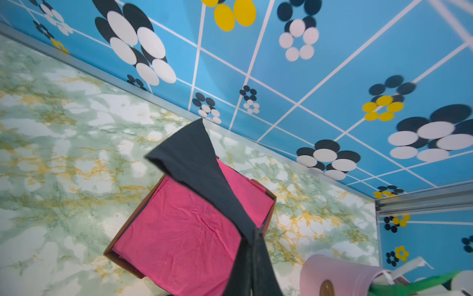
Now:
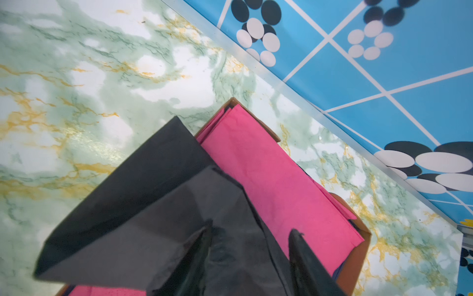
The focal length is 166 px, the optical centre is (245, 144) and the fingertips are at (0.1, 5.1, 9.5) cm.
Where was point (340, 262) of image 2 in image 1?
[264, 218]
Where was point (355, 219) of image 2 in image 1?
[268, 191]
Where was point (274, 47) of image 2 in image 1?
[217, 115]
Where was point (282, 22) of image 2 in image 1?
[216, 104]
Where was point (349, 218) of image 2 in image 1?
[264, 192]
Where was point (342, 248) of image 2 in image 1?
[264, 209]
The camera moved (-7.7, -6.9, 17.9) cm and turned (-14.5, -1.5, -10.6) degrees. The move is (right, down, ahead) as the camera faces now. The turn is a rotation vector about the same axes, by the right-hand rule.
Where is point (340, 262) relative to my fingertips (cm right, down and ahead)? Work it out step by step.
Same point in image 1: (264, 218)
Lens distortion: small
Corrected for the turn = (264, 218) rotated by (14.5, 1.5, 10.6) degrees = (258, 175)
Parallax in y = 175 - 262 = -87 px
Pixels from centre = 175 - 144 = 31 px
Depth = (focal length × move down - pixels from centre × move ahead) / parallax = (166 × (-6.9) - 31 × 17.9) / (-87) = (-1145.4 - 554.9) / (-87) = -1700.3 / (-87) = 19.5 cm
Right of the camera ≈ 11.2 cm
Down from the camera ≈ 13.0 cm
Offset = (right, down, depth) - fingertips = (11.2, 13.0, 19.5) - (0.1, 5.1, 9.5) = (11.1, 7.9, 10.0) cm
Between the fingers? no
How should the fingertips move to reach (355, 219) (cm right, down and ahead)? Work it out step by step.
Same point in image 1: (268, 191)
Lens distortion: small
Corrected for the turn = (268, 191) rotated by (14.5, 1.5, 10.6) degrees = (267, 152)
Parallax in x = 267 - 355 = -88 px
Pixels from centre = 267 - 245 = 22 px
Depth = (focal length × move right - pixels from centre × move ahead) / parallax = (166 × (-7.7) - 22 × 17.9) / (-88) = (-1278.2 - 393.8) / (-88) = -1672 / (-88) = 19.0 cm
Right of the camera ≈ 12.6 cm
Down from the camera ≈ 8.0 cm
Offset = (right, down, depth) - fingertips = (12.6, 8.0, 19.0) - (0.1, 5.1, 9.5) = (12.5, 2.9, 9.5) cm
Between the fingers? no
